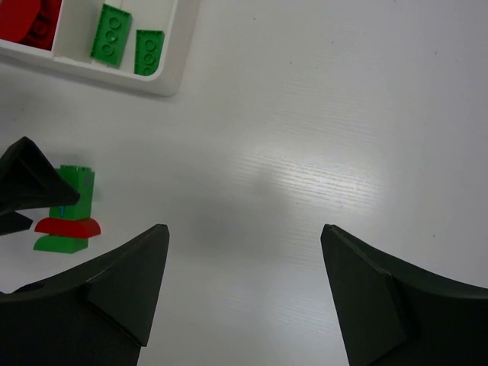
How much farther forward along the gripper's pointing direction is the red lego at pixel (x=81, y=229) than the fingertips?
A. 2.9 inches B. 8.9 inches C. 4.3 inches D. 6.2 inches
C
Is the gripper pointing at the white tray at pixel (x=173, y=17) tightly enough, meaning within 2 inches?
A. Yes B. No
B
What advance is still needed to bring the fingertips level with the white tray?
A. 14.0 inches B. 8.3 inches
B
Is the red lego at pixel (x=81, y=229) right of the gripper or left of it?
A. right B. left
B
